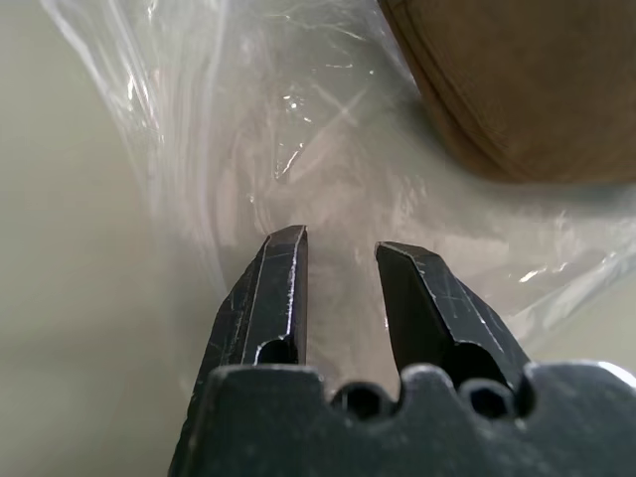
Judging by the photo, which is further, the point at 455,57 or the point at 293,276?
the point at 455,57

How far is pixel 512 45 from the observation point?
12.2 cm

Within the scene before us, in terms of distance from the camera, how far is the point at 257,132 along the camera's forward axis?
0.13 metres

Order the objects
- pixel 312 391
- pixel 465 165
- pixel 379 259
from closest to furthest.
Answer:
pixel 312 391 → pixel 379 259 → pixel 465 165

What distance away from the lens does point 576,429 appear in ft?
0.17

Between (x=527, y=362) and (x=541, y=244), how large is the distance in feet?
0.35

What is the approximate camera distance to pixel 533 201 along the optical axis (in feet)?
0.51

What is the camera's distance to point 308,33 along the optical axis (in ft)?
0.48

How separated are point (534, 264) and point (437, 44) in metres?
0.09

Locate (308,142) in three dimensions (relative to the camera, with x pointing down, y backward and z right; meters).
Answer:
(-0.032, -0.132, -0.002)

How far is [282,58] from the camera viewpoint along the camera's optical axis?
0.458 feet

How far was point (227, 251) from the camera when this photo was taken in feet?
0.38

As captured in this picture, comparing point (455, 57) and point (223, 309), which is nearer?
point (223, 309)

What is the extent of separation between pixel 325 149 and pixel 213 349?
87 millimetres

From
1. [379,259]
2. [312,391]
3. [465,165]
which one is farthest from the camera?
[465,165]

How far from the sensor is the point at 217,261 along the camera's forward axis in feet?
0.37

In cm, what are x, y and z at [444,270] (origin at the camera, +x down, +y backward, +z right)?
(0.7, -7.7, 2.6)

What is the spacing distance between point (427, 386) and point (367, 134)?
0.335ft

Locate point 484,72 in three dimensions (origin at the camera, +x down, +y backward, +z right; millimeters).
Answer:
(-55, -129, 57)

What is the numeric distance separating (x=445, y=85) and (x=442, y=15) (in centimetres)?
2.2

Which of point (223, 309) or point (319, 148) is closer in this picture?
point (223, 309)

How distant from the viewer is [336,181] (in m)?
0.13

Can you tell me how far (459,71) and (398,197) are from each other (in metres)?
0.05
